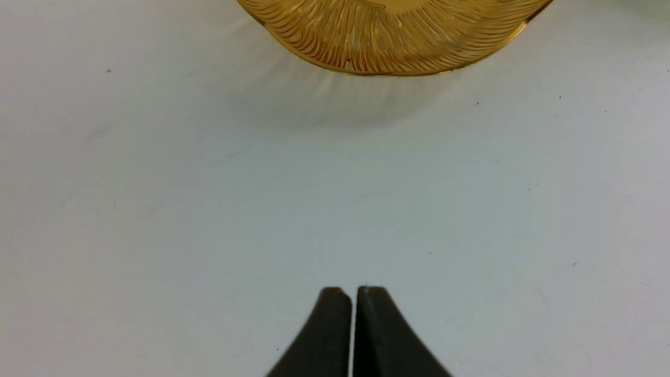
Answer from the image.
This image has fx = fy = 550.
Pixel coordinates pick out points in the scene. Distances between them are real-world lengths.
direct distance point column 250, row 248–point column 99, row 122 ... 15.1 cm
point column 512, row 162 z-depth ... 37.1 cm
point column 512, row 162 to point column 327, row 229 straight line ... 13.4 cm
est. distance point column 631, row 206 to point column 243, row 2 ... 29.0 cm
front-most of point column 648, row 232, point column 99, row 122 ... point column 648, row 232
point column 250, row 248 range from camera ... 37.5 cm
